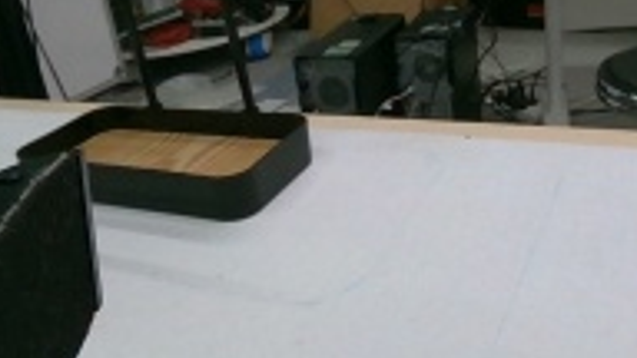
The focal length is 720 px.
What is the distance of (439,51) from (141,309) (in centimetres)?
158.1

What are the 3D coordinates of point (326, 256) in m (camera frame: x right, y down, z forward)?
(0.004, 0.041, 0.383)

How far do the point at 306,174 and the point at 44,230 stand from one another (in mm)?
394

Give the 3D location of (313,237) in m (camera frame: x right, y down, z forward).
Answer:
(-0.003, 0.032, 0.402)

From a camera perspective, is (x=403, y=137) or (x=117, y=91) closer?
(x=403, y=137)

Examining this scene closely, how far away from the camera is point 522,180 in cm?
42.7

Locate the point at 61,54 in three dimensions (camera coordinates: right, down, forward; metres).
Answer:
(-0.893, -0.432, 2.473)

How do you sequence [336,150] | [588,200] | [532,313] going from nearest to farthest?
[532,313] < [588,200] < [336,150]

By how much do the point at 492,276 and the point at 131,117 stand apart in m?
0.332

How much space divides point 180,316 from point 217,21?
295.6 cm

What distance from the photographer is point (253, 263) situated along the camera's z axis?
38.6cm

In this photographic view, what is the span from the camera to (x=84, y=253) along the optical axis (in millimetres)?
96

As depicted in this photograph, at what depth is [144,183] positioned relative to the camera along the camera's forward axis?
45.1 centimetres

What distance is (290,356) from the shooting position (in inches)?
12.29

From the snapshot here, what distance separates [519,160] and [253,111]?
7.37 inches

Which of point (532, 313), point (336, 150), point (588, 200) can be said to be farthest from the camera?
point (336, 150)

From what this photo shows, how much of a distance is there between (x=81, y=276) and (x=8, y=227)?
0.78 inches

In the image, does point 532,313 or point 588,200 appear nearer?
point 532,313

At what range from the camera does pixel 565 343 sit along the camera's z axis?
296 millimetres

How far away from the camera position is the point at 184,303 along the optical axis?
360 millimetres

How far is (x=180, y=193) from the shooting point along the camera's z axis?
44.1cm

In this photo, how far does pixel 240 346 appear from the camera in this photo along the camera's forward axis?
0.323 metres

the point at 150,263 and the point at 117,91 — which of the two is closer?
the point at 150,263
